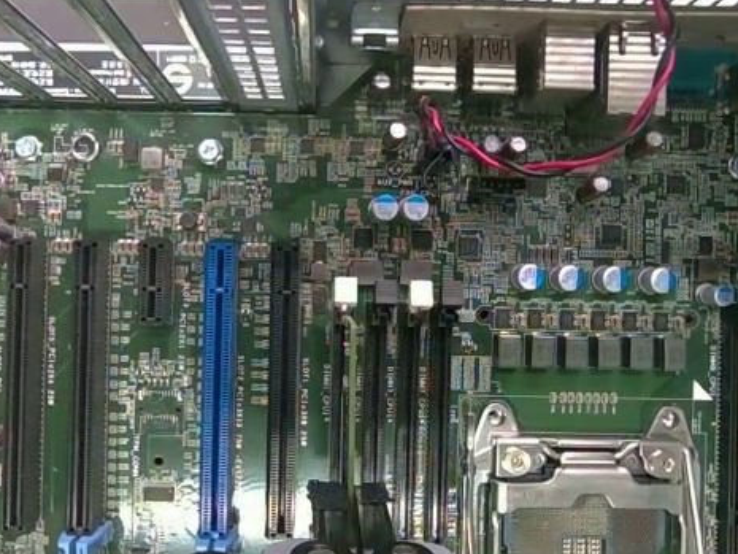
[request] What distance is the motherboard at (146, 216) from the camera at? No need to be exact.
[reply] Approximately 195 mm
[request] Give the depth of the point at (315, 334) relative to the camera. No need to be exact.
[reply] Approximately 198 mm
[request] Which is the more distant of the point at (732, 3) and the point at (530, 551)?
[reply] The point at (530, 551)
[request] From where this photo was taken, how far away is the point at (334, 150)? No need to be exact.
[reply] Approximately 200 mm
